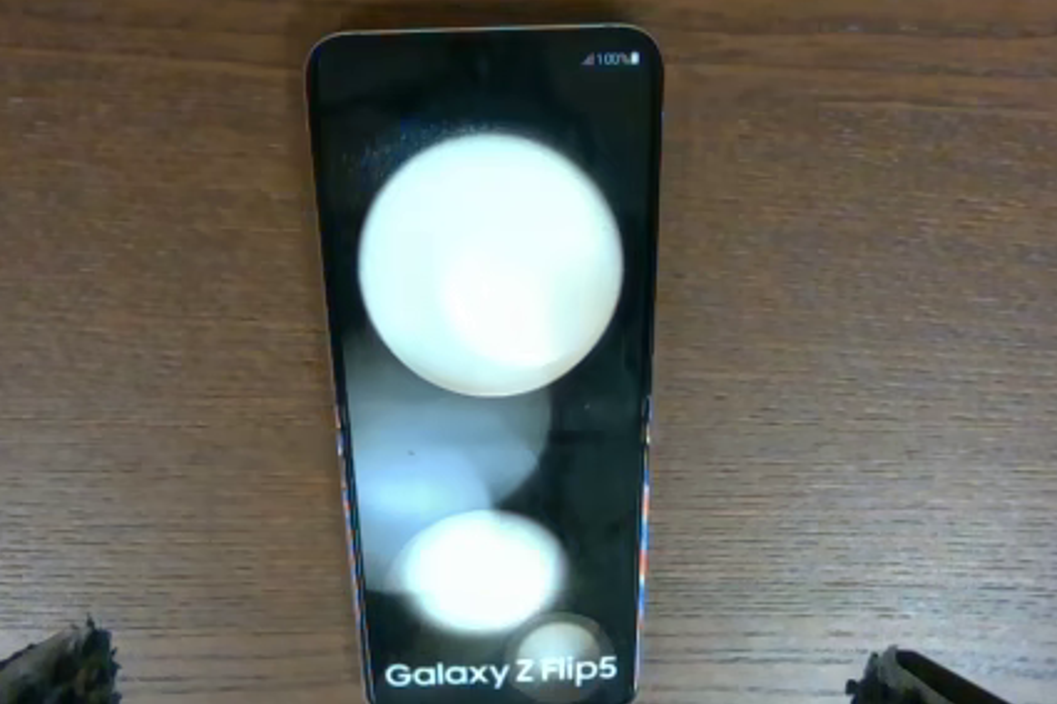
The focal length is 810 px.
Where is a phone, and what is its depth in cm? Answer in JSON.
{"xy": [486, 128], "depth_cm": 16.3}
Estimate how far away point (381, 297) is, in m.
0.175
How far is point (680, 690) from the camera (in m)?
0.219
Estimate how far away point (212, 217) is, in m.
0.175
